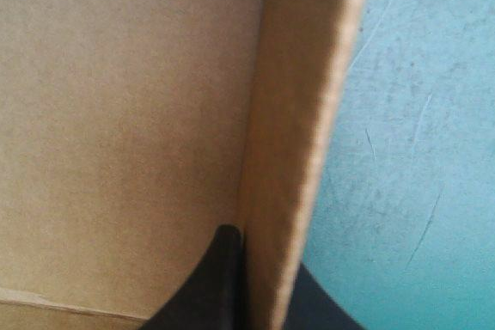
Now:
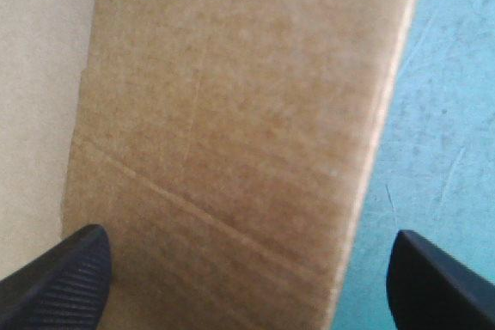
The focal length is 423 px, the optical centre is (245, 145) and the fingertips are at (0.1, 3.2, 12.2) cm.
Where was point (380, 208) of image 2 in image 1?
[361, 149]
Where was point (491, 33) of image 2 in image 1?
out of view
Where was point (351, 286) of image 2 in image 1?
[340, 218]
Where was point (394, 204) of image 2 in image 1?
[373, 146]
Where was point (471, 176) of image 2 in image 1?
[438, 118]
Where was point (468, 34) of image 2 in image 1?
out of view
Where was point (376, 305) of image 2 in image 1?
[362, 233]
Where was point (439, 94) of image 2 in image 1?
[407, 49]
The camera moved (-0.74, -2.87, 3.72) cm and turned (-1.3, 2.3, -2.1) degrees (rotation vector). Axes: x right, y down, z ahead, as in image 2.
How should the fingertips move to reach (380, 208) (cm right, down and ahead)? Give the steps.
Same point in image 1: (361, 149)
Lens distortion: small
Corrected for the turn = (361, 149) rotated by (1.3, -2.3, 2.1) degrees = (343, 143)
Shift in y = 143 − 208 = -65 px
Pixels from centre = 143 − 145 = -2 px
Depth = (focal length × move down − pixels from centre × move ahead) / shift = (423 × (-2.87) − (-2) × 3.72) / (-65) = (-1214.01 − (-7.44)) / (-65) = -1206.57 / (-65) = 18.6 cm
Right of the camera = (x − centre x) × depth / focal length = (380 − 245) × 18.6 / 423 = 5.9 cm
Down from the camera = (y − centre y) × depth / focal length = (208 − 145) × 18.6 / 423 = 2.8 cm
From the fingertips = (right, down, depth) − fingertips = (5.9, 2.8, 18.6) − (0.1, 3.2, 12.2) = (5.8, -0.4, 6.4) cm
Between the fingers? no
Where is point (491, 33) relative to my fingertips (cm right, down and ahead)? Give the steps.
Same point in image 1: out of view, so can't triangulate
Estimated depth ≈ 17.9 cm
Right of the camera = (x − centre x) × depth / focal length = (491 − 245) × 17.9 / 423 = 10.4 cm
Down from the camera = (y − centre y) × depth / focal length = (33 − 145) × 17.9 / 423 = -4.7 cm
From the fingertips = (right, down, depth) − fingertips = (10.4, -4.7, 17.9) − (0.1, 3.2, 12.2) = (10.3, -7.9, 5.7) cm
Between the fingers? no
